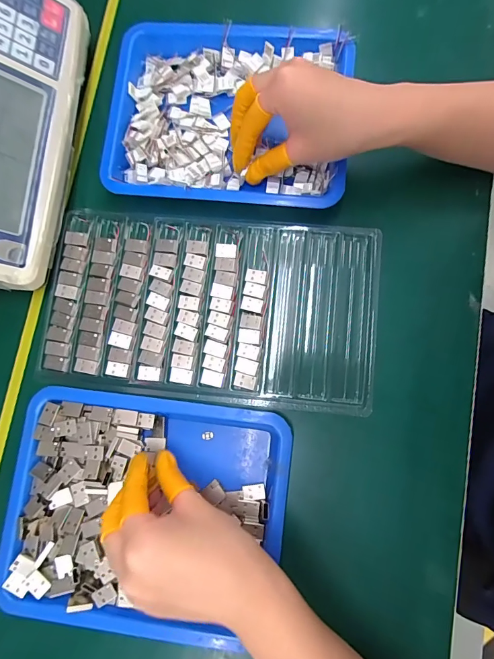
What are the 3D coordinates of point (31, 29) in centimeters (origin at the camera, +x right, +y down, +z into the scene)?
(-18.8, -26.2, 34.5)

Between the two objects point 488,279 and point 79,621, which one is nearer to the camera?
point 79,621

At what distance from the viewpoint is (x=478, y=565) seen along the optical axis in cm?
35.0

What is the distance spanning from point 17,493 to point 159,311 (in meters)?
0.187

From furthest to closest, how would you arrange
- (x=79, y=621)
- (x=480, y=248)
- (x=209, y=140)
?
(x=209, y=140) > (x=480, y=248) > (x=79, y=621)

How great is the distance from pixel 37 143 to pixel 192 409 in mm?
270

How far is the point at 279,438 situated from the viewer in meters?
0.292

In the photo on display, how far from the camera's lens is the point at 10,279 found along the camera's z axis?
12.55 inches

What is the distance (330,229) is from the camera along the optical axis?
13.33 inches

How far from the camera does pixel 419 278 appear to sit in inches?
13.24

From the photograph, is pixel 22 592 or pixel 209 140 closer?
pixel 22 592

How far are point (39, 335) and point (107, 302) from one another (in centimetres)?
6.7

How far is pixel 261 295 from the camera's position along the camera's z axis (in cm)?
33.2

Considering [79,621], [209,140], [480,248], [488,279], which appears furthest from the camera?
[488,279]

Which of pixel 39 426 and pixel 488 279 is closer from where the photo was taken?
pixel 39 426

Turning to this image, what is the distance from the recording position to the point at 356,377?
316 mm

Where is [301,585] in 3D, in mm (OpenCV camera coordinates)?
(43, 200, 285)

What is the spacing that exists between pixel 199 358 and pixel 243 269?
8.7 cm

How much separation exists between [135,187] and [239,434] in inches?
9.29

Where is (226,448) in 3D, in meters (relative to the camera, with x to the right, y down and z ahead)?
(-0.017, 0.101, 0.315)

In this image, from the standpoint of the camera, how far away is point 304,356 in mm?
324

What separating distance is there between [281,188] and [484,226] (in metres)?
0.183

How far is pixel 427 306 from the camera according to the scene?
331mm
